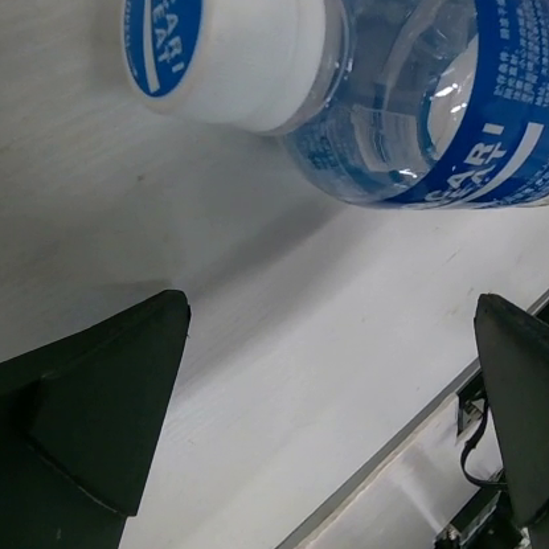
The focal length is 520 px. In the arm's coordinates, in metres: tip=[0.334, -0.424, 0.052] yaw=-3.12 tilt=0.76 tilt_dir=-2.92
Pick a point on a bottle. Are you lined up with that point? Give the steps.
Bottle: at (490, 94)
Where the gripper would land if it went straight down: (260, 245)
Offset right in the image ≈ 0.017 m
Offset up in the image ≈ 0.070 m
Image right, in the arm's axes = (cos(yaw), sin(yaw)) = (cos(-3.12), sin(-3.12)) = (-1.000, -0.022)
Image up, in the arm's axes = (-sin(yaw), cos(yaw)) = (0.022, -1.000)
Move = offset right * image right + offset up * image up = 0.017 * (-1.000, -0.022) + 0.070 * (0.022, -1.000) = (-0.015, -0.070) m
Goal = tip + move = (0.334, -0.424) + (-0.015, -0.070) = (0.319, -0.494) m
Distance to move = sqrt((-0.015)^2 + (-0.070)^2) = 0.072 m
Lined up (within 0.02 m)? 0.072 >= 0.02, so no
